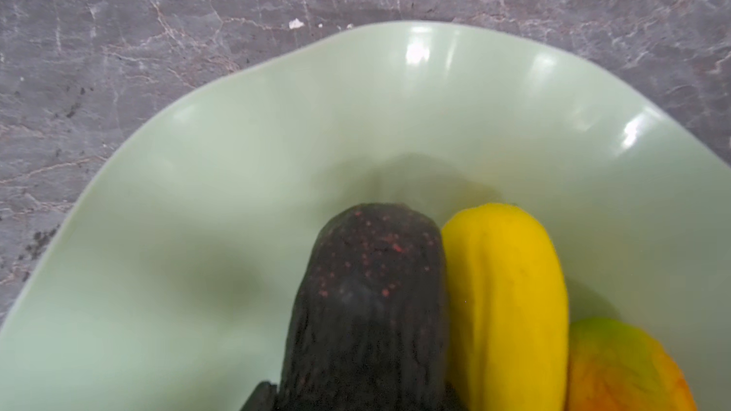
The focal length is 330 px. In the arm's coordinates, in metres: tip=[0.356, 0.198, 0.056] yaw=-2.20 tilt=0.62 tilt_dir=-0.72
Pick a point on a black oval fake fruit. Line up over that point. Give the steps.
Black oval fake fruit: at (362, 384)
Where the gripper would land: (353, 394)
Offset right in the image ≈ 0.000 m
Offset up in the image ≈ 0.011 m
Image right, in the arm's axes = (cos(yaw), sin(yaw)) = (cos(-2.20), sin(-2.20)) = (-0.589, -0.808)
Image up, in the arm's axes = (-sin(yaw), cos(yaw)) = (0.808, -0.589)
Move = offset right × image right + offset up × image up = 0.000 × (-0.589, -0.808) + 0.011 × (0.808, -0.589) = (0.009, -0.006) m
Goal = tip + move = (0.356, 0.198) + (0.009, -0.006) = (0.365, 0.192) m
Length of the move = √(0.009² + (-0.006)²) = 0.011 m
Lined up before the move (within 0.02 m)? 0.011 < 0.02, so yes
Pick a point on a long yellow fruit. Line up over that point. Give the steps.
Long yellow fruit: at (508, 299)
Where the gripper would land: (353, 394)
Offset right in the image ≈ 0.042 m
Offset up in the image ≈ 0.026 m
Image right, in the arm's axes = (cos(yaw), sin(yaw)) = (cos(-2.20), sin(-2.20)) = (-0.589, -0.808)
Image up, in the arm's axes = (-sin(yaw), cos(yaw)) = (0.808, -0.589)
Move = offset right × image right + offset up × image up = 0.042 × (-0.589, -0.808) + 0.026 × (0.808, -0.589) = (-0.004, -0.049) m
Goal = tip + move = (0.356, 0.198) + (-0.004, -0.049) = (0.352, 0.149) m
Length of the move = √((-0.004)² + (-0.049)²) = 0.049 m
Lined up before the move (within 0.02 m)? 0.049 ≥ 0.02, so no
